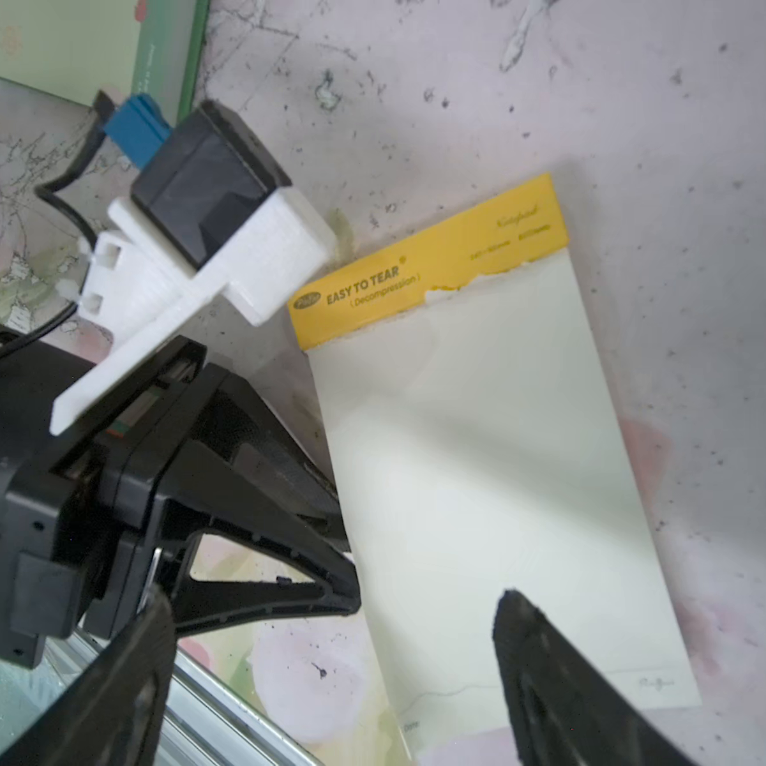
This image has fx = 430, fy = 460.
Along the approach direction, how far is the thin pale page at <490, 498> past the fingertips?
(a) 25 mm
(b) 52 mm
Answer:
b
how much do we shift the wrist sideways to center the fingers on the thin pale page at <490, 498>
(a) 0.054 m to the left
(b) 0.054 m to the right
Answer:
b
